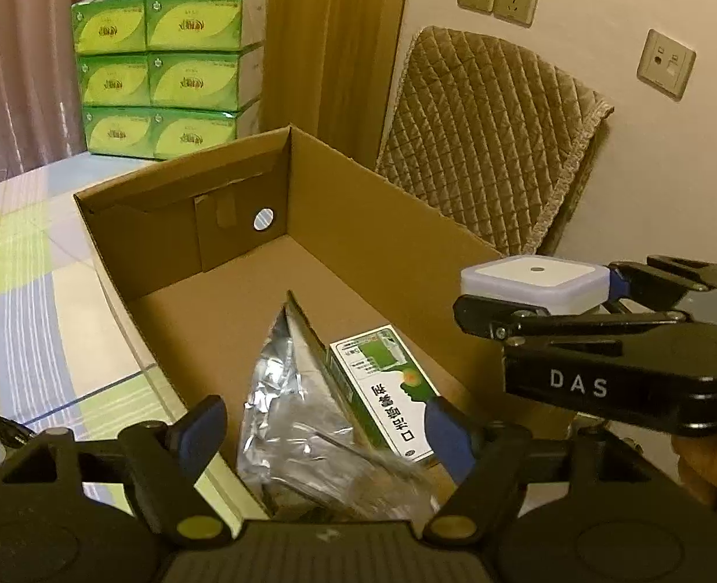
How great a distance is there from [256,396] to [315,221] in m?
0.212

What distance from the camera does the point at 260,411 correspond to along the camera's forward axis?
25.3 cm

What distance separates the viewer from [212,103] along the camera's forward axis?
1.633 feet

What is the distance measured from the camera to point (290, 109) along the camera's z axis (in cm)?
79.7

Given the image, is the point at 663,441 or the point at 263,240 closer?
the point at 263,240

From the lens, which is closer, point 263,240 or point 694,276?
point 694,276

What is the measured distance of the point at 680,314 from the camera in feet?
0.425

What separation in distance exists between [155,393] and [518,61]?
28.38 inches

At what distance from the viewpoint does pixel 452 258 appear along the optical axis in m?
0.311

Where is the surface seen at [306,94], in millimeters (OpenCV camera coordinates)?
(-99, -394, 803)

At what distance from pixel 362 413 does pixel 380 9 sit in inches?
32.67

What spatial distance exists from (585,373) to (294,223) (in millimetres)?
375

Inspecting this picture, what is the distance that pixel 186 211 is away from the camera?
0.356 meters

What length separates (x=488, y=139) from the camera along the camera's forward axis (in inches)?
28.58

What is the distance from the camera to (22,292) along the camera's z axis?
0.354m

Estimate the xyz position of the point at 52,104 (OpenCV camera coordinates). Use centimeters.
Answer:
(-99.3, -62.8, 106.6)

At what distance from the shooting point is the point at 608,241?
0.688m

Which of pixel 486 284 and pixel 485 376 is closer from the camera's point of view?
pixel 486 284

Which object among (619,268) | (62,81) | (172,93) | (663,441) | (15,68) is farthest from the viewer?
(62,81)

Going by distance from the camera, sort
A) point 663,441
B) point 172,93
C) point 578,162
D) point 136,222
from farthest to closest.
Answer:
point 663,441 → point 578,162 → point 172,93 → point 136,222

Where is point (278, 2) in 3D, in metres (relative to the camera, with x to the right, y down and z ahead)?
(-0.130, -0.507, 0.628)

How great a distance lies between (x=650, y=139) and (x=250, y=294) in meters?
0.648

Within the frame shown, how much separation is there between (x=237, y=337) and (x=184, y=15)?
0.396 m
